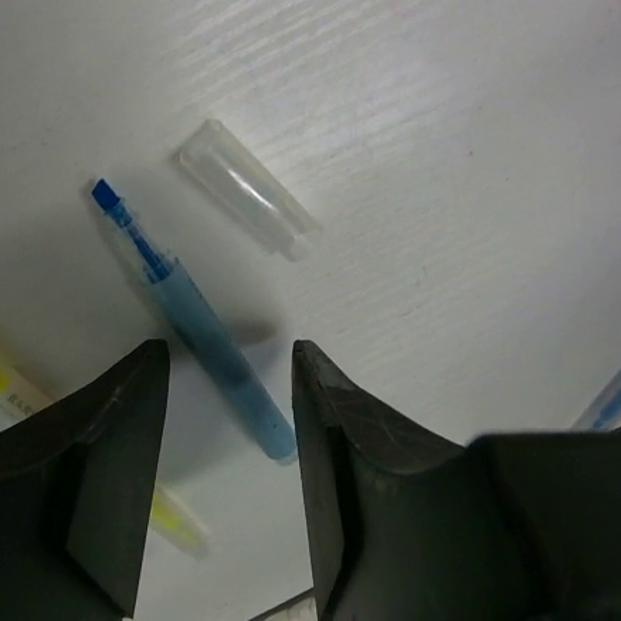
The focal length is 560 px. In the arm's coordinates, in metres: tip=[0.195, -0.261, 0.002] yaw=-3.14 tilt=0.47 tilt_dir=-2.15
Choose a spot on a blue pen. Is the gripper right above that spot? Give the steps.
Blue pen: at (170, 287)
Where the gripper would land: (225, 343)
Offset right in the picture ≈ -0.013 m
Offset up in the picture ≈ 0.020 m
Picture right, in the arm's axes = (cos(yaw), sin(yaw)) = (cos(-3.14), sin(-3.14)) = (-1.000, -0.002)
Picture up, in the arm's axes = (-sin(yaw), cos(yaw)) = (0.002, -1.000)
Move = offset right × picture right + offset up × picture up = -0.013 × (-1.000, -0.002) + 0.020 × (0.002, -1.000) = (0.013, -0.020) m
Target = tip + move = (0.195, -0.261) + (0.013, -0.020) = (0.208, -0.281) m
Distance to move = √(0.013² + (-0.020)²) = 0.024 m
Lined up (within 0.02 m)? 0.024 ≥ 0.02, so no
